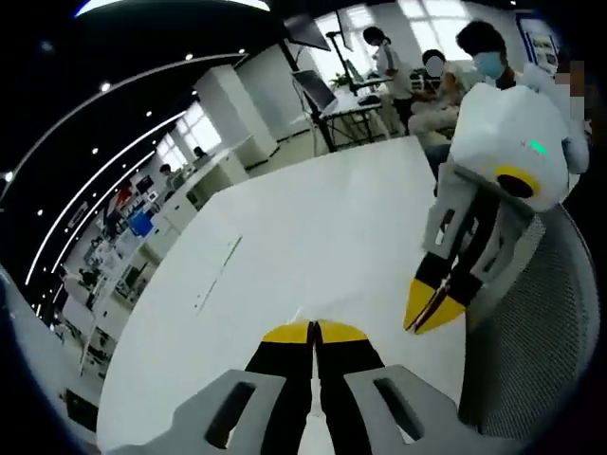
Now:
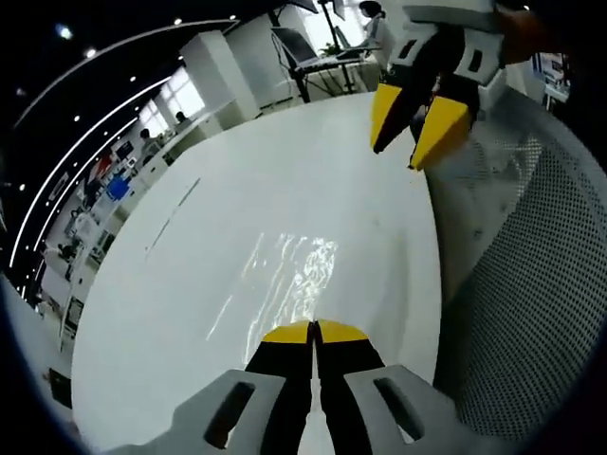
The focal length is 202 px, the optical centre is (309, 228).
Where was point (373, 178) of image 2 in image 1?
[397, 229]
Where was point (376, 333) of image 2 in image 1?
[388, 359]
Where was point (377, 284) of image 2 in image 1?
[393, 323]
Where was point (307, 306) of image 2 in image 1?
hidden
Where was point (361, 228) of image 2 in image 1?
[385, 275]
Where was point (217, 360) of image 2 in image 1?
hidden
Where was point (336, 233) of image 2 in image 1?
[363, 276]
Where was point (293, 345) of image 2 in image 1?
on the gripper
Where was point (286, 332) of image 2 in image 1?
on the gripper
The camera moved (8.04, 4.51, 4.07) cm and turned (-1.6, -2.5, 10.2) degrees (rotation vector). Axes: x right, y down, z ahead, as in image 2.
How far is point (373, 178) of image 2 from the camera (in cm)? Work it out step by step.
Match in image 1: (397, 229)
Lens distortion: too large to triangulate
Depth by eye ≈ 33.2 cm
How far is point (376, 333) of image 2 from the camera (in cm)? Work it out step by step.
Match in image 1: (388, 359)
Lens distortion: too large to triangulate
Depth by eye ≈ 17.2 cm
